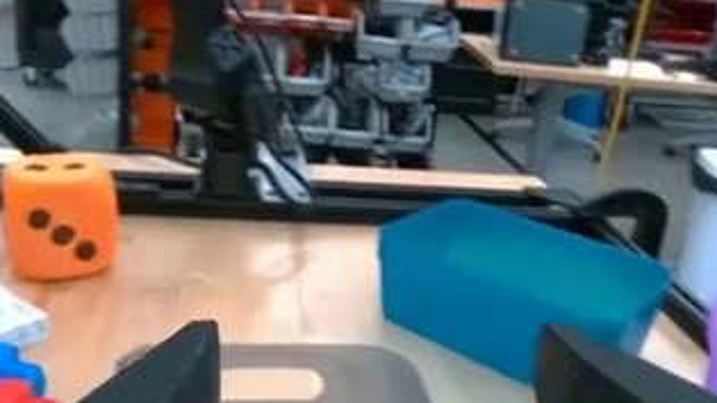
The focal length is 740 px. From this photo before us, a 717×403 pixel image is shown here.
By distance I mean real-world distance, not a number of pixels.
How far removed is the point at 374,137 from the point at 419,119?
0.512 feet

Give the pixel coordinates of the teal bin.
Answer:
(515, 288)

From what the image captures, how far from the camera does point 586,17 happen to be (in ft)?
7.46

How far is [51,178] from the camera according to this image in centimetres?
52.8

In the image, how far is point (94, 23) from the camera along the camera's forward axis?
254.6 centimetres

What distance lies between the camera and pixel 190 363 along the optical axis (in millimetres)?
87

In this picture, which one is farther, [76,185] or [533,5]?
[533,5]

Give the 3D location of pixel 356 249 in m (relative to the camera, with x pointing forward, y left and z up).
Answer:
(0.665, 0.003, -0.044)

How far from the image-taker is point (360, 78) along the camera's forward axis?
91.12 inches

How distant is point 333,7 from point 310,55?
171 millimetres

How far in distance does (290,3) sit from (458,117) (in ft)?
6.40

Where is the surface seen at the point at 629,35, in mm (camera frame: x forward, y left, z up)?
(2607, -930, 572)

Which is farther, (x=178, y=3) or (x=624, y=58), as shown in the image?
(x=624, y=58)

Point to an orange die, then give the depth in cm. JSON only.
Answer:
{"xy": [58, 212], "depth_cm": 53.1}

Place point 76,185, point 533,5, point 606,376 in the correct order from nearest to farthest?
point 606,376 → point 76,185 → point 533,5

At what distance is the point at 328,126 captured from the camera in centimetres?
235.7

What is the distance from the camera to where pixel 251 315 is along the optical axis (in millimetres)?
535

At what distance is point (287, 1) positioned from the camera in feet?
7.37

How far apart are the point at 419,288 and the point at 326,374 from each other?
180 millimetres
